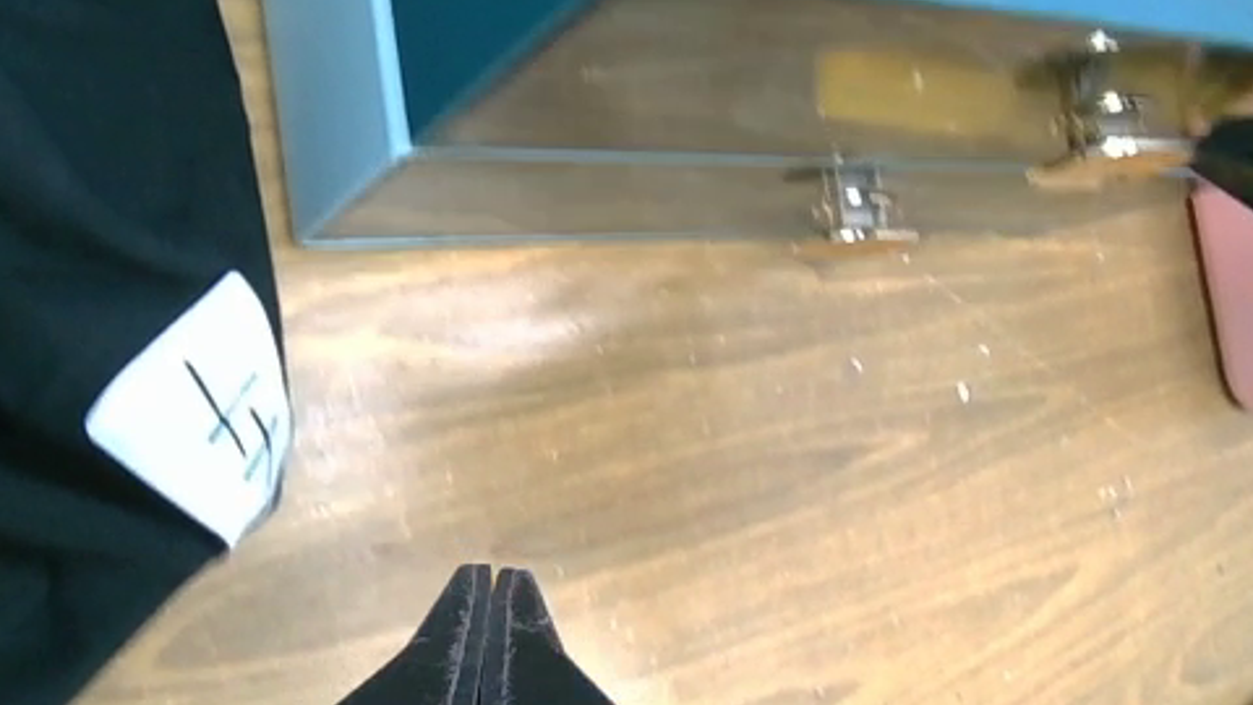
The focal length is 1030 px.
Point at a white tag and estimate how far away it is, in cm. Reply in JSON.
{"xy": [194, 416], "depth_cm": 20.1}
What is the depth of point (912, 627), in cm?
37.7
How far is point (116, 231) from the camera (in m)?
0.202
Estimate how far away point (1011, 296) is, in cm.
41.4
